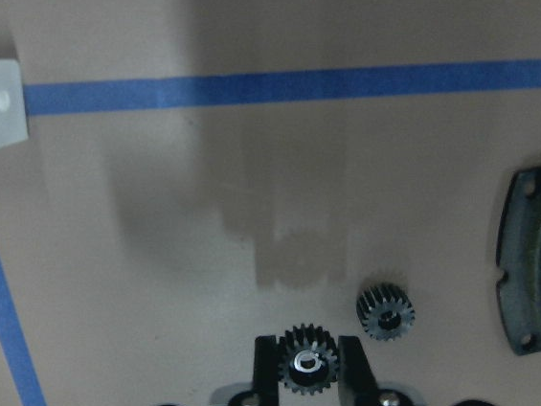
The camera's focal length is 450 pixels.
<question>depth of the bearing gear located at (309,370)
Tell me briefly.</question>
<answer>6.3 inches or so.</answer>
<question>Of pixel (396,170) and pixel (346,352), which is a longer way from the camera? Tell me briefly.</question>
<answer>Probably pixel (396,170).</answer>
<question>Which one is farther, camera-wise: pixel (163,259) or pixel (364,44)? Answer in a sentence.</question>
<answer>That's pixel (163,259).</answer>
